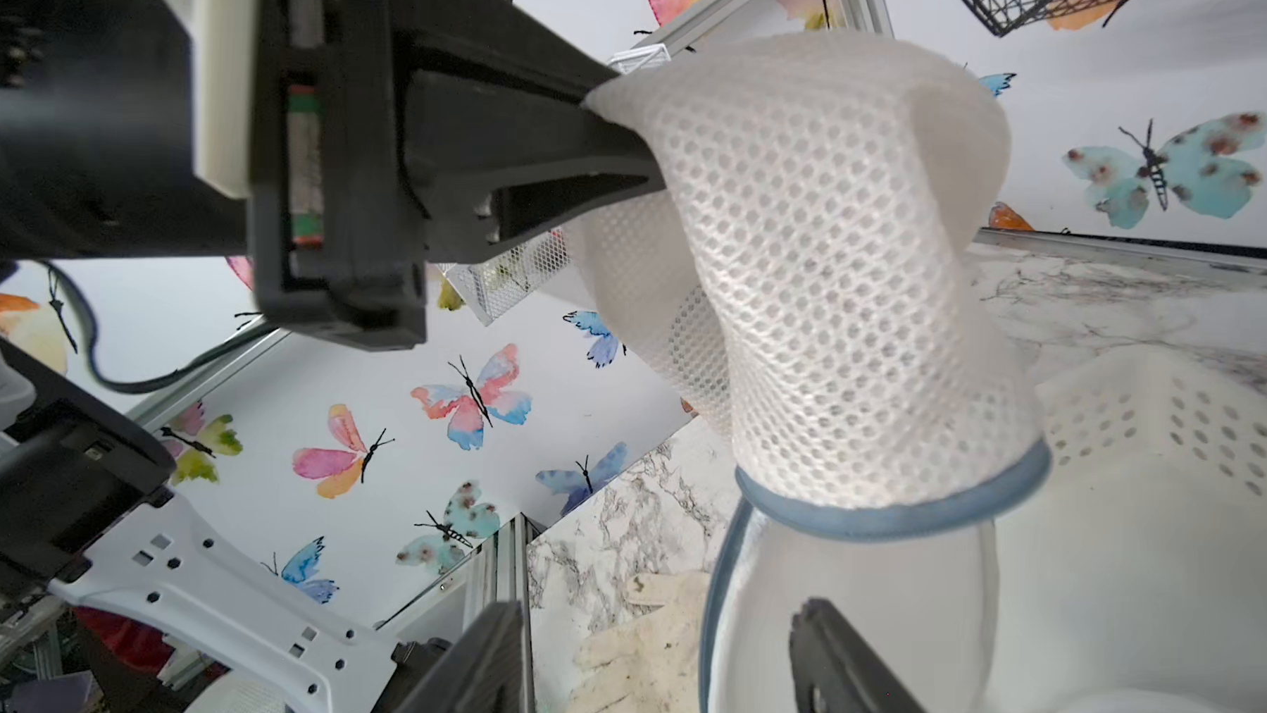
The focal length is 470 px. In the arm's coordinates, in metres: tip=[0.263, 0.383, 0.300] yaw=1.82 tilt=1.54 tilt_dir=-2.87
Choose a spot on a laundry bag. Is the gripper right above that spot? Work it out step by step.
Laundry bag: at (828, 271)
Where the gripper would land: below the picture
Offset right in the picture ≈ 0.059 m
Offset up in the picture ≈ 0.023 m
Picture right, in the arm's axes = (cos(yaw), sin(yaw)) = (cos(1.82), sin(1.82)) = (-0.247, 0.969)
Picture up, in the arm's axes = (-sin(yaw), cos(yaw)) = (-0.969, -0.247)
Move = offset right × picture right + offset up × picture up = 0.059 × (-0.247, 0.969) + 0.023 × (-0.969, -0.247) = (-0.037, 0.051) m
Target = tip + move = (0.263, 0.383) + (-0.037, 0.051) = (0.226, 0.434) m
Length of the move = √((-0.037)² + 0.051²) = 0.063 m
Lined up (within 0.02 m)? 0.063 ≥ 0.02, so no
